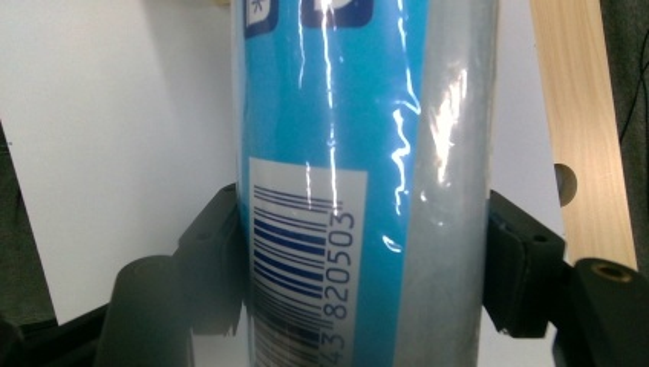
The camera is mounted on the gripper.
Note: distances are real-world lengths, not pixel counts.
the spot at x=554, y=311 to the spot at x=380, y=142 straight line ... 5.1 cm
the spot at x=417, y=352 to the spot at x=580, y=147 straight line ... 39.6 cm
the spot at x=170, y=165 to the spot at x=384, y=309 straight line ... 27.0 cm
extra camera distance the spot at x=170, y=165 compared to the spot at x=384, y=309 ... 22.3 cm
